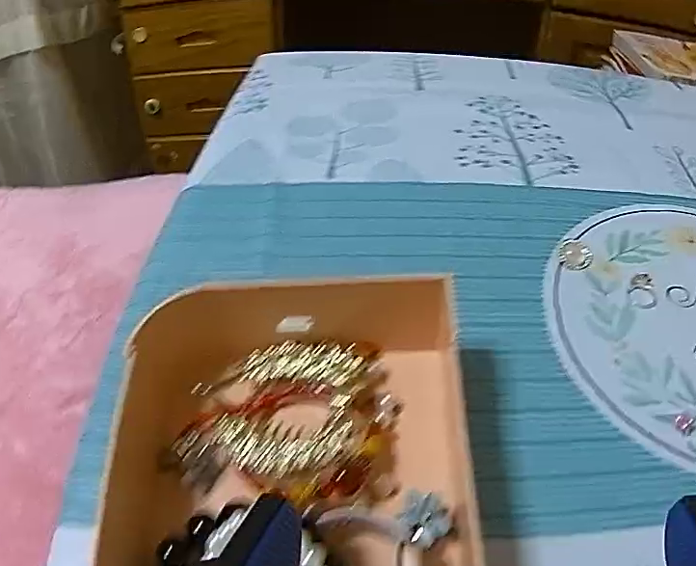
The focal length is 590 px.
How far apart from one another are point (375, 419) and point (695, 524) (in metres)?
0.16

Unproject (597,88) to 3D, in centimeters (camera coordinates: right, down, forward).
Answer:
(21.0, -17.7, 46.9)

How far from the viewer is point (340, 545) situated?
208 millimetres

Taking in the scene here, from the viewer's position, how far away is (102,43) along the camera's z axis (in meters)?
1.14

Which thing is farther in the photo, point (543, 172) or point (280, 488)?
point (543, 172)

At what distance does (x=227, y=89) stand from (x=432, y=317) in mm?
1045

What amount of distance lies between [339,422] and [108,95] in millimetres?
1212

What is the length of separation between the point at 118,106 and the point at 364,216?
1.10 metres

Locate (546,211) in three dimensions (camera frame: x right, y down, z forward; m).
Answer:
(0.119, -0.045, 0.346)

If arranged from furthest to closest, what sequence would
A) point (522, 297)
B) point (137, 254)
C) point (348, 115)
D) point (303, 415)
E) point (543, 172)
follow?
point (137, 254), point (348, 115), point (543, 172), point (522, 297), point (303, 415)

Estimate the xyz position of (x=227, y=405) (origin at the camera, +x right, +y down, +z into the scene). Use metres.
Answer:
(-0.054, 0.052, 0.252)

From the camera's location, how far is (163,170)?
4.320 feet

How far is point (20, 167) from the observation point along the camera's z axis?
120.8 cm

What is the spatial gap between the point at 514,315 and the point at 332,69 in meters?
0.31

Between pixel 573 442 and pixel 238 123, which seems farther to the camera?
pixel 238 123

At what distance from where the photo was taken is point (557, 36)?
99.0cm

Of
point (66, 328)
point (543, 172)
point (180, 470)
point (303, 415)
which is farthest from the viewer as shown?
point (66, 328)

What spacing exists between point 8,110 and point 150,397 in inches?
46.60

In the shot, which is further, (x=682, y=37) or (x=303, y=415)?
(x=682, y=37)

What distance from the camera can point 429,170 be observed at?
14.98 inches

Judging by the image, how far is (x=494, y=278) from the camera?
0.31m

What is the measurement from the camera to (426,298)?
0.25 m

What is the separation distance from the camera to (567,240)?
0.33 m
